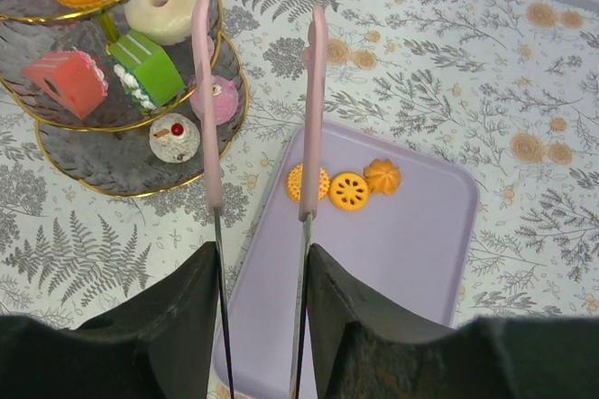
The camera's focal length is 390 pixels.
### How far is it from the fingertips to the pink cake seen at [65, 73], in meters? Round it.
I estimate 0.25 m.

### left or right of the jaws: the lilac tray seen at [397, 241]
Right, judging by the image.

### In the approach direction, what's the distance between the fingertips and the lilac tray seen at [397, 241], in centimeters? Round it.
Around 16 cm forward.

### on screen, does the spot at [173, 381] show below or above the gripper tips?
The spot at [173, 381] appears below the gripper tips in the photo.

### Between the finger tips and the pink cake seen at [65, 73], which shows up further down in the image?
In the image, the finger tips appear further down.

